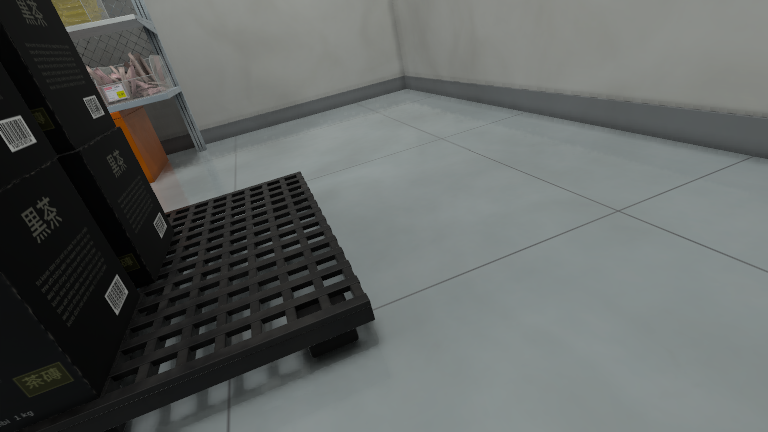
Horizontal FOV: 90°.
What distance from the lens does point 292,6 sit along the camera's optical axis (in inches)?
90.82

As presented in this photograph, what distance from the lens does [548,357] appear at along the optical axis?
52.3cm

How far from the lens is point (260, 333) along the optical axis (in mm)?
561

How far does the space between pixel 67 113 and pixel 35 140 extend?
11.8cm

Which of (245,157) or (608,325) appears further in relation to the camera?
(245,157)

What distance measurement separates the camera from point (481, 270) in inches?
28.38

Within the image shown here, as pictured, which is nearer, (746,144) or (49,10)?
(49,10)

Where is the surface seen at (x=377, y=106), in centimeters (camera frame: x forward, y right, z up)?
(235.7, -4.0, 66.8)

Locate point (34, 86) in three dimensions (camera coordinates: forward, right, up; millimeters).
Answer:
(598, -540, 200)

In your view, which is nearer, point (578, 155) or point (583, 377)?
point (583, 377)

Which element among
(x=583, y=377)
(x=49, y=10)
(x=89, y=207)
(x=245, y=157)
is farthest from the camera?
(x=245, y=157)

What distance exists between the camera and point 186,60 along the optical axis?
7.314 ft

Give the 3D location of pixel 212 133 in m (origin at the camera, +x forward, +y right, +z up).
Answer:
(2.404, -1.066, 0.513)

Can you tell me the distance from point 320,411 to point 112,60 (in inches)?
94.41

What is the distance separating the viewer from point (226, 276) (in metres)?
0.725

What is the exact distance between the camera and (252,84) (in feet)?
7.833

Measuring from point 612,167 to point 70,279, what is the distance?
1129mm

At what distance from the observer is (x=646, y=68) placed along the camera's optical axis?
106.3 cm

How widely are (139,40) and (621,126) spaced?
7.797 feet

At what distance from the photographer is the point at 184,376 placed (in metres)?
0.519

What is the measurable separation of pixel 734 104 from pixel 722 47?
13.3 centimetres

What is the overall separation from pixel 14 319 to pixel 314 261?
0.399 metres

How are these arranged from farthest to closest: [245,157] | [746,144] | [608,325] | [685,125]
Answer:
[245,157] > [685,125] > [746,144] > [608,325]
